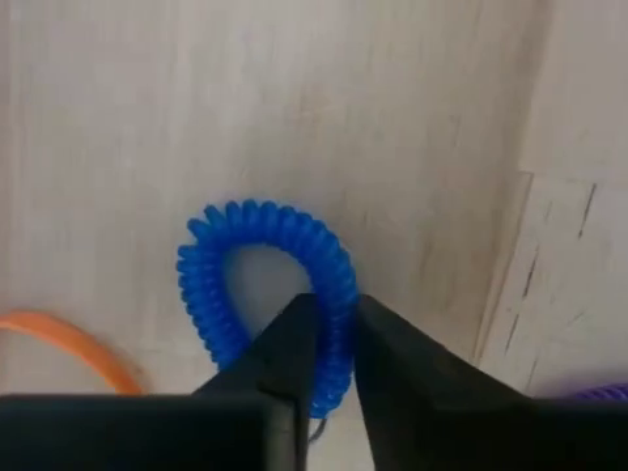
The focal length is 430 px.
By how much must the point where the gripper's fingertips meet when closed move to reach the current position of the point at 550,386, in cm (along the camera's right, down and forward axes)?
(5.6, 2.1, 0.5)

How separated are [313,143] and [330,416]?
7.2 cm

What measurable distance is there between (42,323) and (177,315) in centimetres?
3.4

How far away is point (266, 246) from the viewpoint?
0.340 feet

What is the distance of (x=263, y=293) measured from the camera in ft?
0.35

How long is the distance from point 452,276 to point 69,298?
0.316 ft

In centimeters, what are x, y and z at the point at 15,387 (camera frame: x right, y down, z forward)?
(-7.9, 4.0, 10.8)

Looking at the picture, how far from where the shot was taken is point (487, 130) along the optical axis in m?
0.10

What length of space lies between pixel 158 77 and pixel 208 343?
6.4cm

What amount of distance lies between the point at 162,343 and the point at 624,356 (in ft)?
0.40

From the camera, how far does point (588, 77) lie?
0.328 feet

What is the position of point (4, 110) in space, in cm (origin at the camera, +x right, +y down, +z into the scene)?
(-7.2, -2.9, 9.5)

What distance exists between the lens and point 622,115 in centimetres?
10.2

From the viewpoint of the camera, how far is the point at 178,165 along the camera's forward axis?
0.325ft

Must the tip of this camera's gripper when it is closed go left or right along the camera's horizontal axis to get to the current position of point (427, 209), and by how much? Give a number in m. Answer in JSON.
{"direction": "right", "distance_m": 0.021}

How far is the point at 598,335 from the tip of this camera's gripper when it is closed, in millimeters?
68

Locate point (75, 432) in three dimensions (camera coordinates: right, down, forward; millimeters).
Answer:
(-19, 16, 33)

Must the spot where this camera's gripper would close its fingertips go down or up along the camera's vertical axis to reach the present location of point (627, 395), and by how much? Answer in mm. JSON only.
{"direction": "down", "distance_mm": 23}

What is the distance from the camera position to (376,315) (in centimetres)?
9.0

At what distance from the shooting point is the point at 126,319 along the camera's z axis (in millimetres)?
106

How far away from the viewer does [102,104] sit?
0.10 metres
